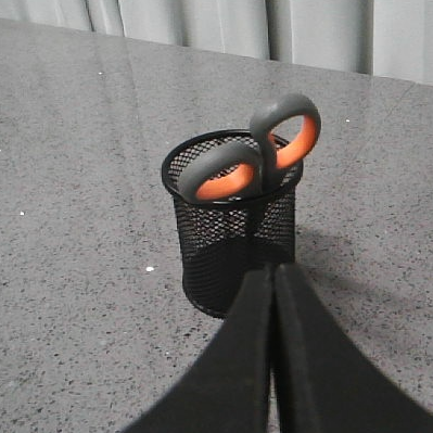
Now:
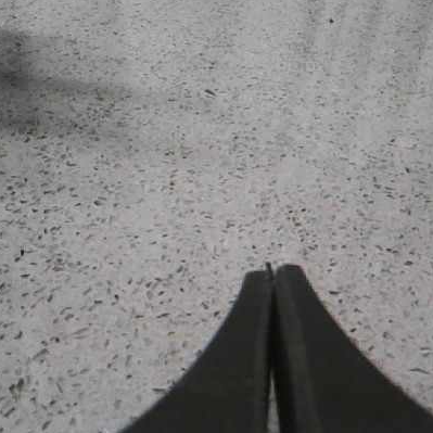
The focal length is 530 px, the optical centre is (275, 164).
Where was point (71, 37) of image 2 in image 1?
[347, 238]
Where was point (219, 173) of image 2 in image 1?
out of view
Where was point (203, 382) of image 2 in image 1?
on the gripper
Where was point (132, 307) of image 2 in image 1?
out of view
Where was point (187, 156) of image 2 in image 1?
[430, 363]
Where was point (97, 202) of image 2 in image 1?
hidden
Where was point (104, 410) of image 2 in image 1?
out of view
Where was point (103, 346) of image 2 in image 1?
out of view
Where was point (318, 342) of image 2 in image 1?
on the gripper
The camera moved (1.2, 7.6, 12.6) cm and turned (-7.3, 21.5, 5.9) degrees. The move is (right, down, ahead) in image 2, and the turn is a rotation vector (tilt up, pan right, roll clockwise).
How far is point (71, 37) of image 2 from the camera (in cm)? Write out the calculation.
In image 1: (347, 238)
Lens distortion: small
Without the rotation = (347, 238) rotated by (7.3, -21.5, -5.9) degrees = (149, 173)
Parallax in y = 173 - 37 = 136 px
Pixels from centre = 173 - 164 = 9 px
Depth = (focal length * move down - pixels from centre * move ahead) / parallax = (530 * 7.6 - 9 * 12.6) / 136 = (4028 - 113.4) / 136 = 3914.6 / 136 = 28.8 cm
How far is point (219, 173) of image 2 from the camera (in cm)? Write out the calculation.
In image 1: out of view, so can't triangulate
Depth: about 21.2 cm
